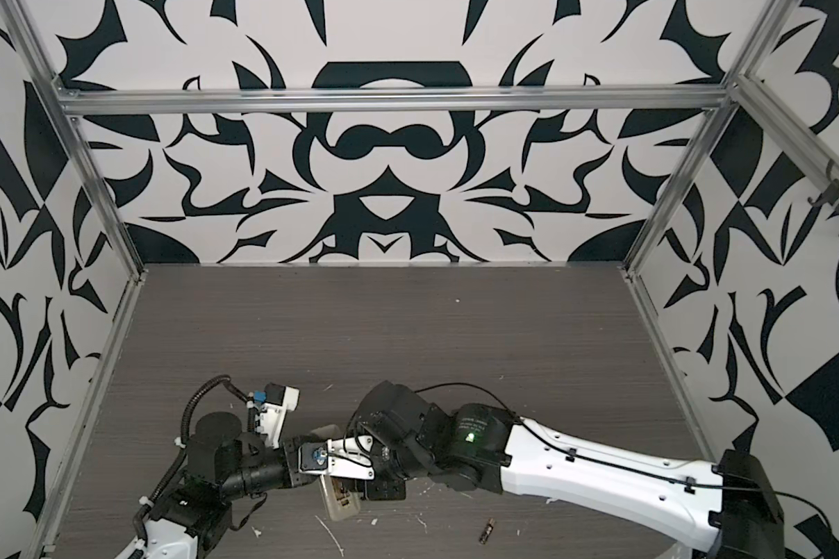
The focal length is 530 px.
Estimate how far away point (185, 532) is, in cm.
58.7
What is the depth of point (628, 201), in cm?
114.6
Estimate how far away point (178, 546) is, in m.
0.57
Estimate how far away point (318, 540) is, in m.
0.85
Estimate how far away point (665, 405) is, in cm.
101.0
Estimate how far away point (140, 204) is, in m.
1.13
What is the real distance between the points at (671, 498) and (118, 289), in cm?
117.5
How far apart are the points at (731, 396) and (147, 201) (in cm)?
121.4
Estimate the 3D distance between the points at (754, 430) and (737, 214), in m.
0.38
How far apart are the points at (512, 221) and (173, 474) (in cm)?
88.2
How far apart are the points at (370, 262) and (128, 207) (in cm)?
55.2
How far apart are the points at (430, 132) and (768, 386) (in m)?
0.73
